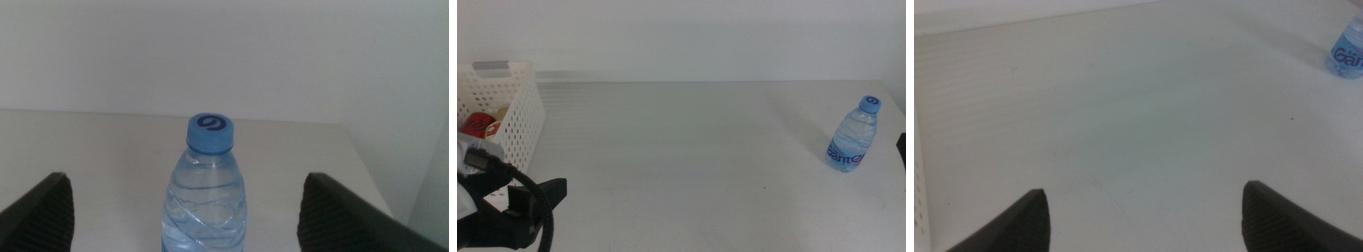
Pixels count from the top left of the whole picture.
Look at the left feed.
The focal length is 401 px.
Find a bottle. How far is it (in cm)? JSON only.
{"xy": [208, 191], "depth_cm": 26.4}
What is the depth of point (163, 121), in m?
0.579
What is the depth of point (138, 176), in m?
0.470
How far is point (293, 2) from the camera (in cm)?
51.0
